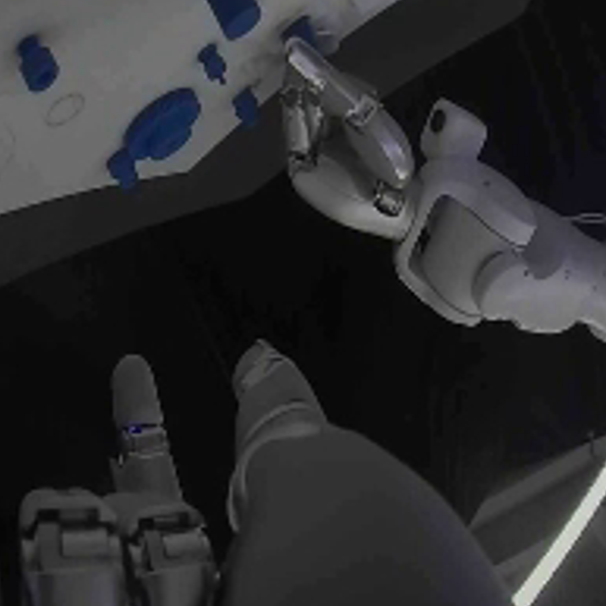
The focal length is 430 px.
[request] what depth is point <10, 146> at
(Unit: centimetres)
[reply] Looks like 19.5 cm.
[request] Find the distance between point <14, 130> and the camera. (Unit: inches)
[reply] That's 7.4 in.
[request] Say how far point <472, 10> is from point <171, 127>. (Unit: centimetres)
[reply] I get 43.4 cm.
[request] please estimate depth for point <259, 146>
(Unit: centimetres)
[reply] Depth: 57.4 cm.
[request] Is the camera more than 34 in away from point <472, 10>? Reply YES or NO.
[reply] NO
